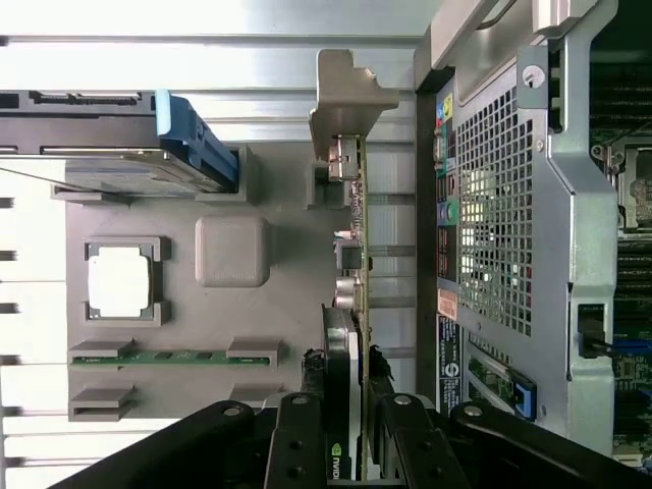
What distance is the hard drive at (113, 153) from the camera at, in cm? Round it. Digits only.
15

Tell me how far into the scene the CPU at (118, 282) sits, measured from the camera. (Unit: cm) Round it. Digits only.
28

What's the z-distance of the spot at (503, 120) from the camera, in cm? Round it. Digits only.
19

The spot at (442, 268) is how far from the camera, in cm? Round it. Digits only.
28

